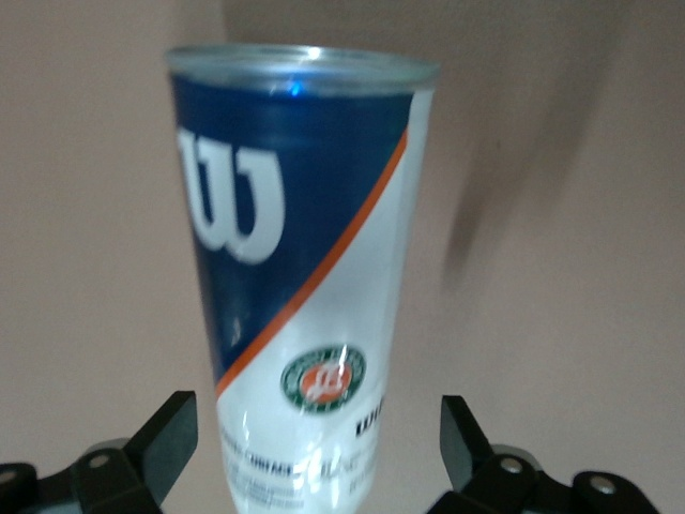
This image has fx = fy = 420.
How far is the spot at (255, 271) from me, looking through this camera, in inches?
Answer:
4.4 inches.
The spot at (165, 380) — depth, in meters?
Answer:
0.240 meters.
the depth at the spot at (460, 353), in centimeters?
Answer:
21.4 centimeters.
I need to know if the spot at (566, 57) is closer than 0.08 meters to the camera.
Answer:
Nope.
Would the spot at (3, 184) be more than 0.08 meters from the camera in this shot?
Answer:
Yep.
